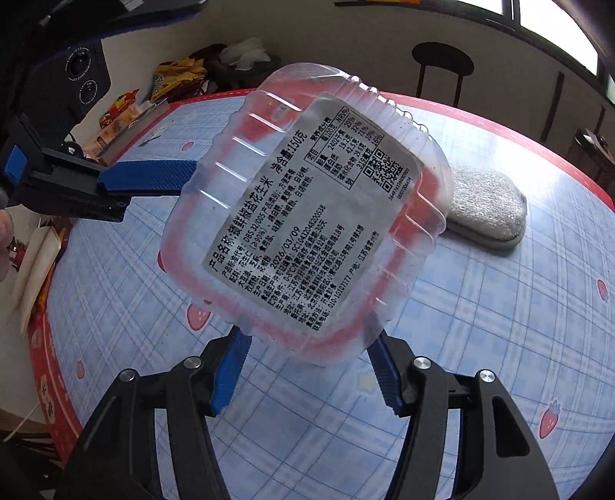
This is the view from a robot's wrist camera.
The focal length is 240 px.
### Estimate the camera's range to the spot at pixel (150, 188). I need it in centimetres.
Somewhere near 8.2 cm.

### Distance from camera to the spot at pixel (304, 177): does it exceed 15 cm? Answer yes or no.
no

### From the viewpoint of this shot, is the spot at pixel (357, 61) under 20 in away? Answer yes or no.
no

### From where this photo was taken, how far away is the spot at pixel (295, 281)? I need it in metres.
It's 0.081 m away.

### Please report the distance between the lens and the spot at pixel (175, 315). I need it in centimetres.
It's 17.5 cm away.

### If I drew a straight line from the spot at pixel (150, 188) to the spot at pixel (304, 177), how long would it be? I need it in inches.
Straight line: 2.6 in.

